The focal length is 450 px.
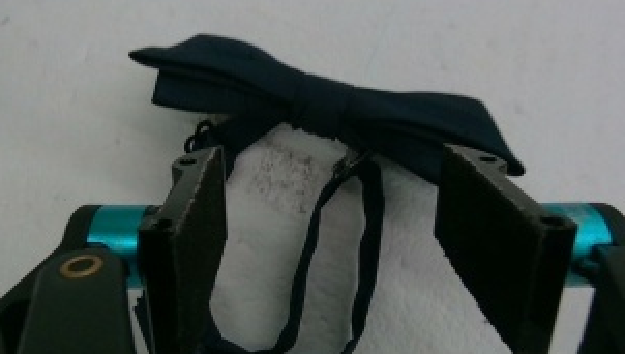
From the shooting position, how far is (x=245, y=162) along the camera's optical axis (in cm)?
16.1

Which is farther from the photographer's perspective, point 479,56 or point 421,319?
point 479,56

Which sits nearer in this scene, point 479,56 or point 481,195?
point 481,195

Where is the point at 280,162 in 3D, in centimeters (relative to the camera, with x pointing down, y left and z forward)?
(-0.5, 1.2, 16.2)

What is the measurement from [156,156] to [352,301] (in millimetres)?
85

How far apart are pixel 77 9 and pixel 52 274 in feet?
0.530

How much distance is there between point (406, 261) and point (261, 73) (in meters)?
0.077

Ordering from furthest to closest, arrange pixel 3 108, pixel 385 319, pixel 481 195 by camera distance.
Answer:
pixel 3 108 → pixel 385 319 → pixel 481 195

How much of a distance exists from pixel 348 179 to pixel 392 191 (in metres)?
0.016

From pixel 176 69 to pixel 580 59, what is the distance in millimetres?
156

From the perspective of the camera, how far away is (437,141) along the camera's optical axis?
13.0 cm

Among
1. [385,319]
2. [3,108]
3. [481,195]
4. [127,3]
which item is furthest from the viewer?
[127,3]

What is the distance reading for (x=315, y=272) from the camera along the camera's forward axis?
148 millimetres

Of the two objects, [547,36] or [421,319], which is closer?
[421,319]

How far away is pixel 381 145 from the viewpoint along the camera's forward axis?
0.454 ft

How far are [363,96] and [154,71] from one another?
87 millimetres

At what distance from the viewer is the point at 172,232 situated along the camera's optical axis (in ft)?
0.225

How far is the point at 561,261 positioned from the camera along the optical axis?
0.236ft

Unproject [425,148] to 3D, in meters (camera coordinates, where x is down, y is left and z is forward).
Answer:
(-0.009, -0.033, 0.135)

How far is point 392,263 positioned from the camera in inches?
5.90

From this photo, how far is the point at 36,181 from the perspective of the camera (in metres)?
0.155

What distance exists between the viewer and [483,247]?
0.285ft

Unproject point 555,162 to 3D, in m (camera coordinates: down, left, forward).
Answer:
(-0.005, -0.087, 0.166)
